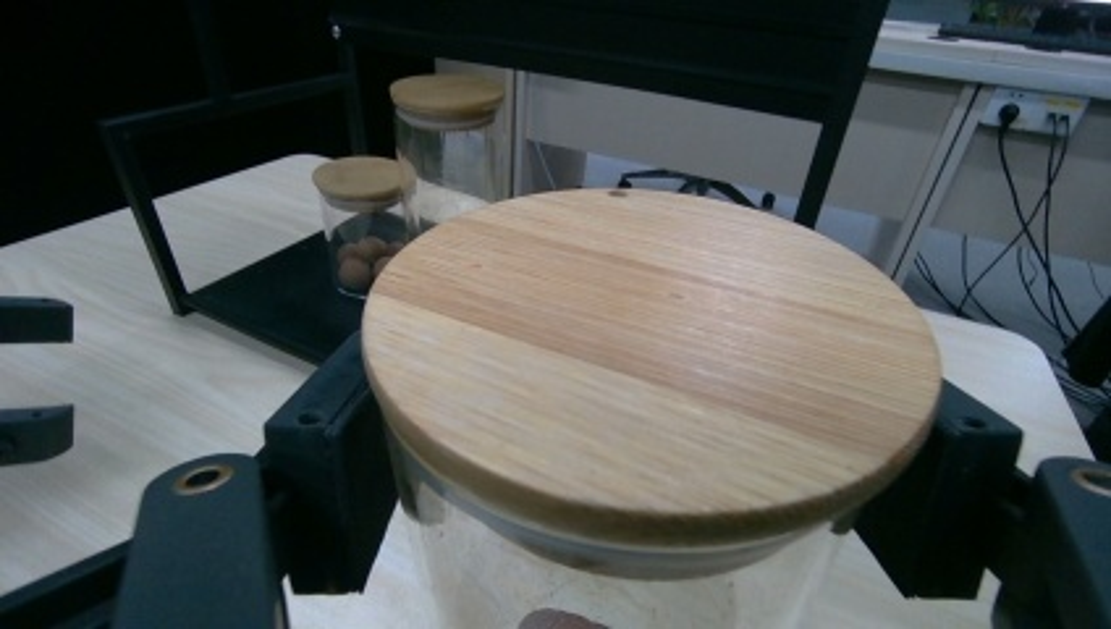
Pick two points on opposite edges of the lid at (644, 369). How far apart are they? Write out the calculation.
True size ≈ 6.3 cm
Edges: (366, 354), (939, 385)
Size in pixels = sqrt((939 - 366)^2 + (385 - 354)^2) = 574 px
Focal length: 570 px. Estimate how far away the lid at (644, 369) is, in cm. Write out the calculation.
Depth = focal length * true size / size in pixels = 570 * 6.3 / 574 = 6.3 cm
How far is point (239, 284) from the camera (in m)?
0.433
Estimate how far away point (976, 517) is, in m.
0.070
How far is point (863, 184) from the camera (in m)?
1.485
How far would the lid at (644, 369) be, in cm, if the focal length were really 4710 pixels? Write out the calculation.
Depth = focal length * true size / size in pixels = 4710 * 6.3 / 574 = 51.7 cm
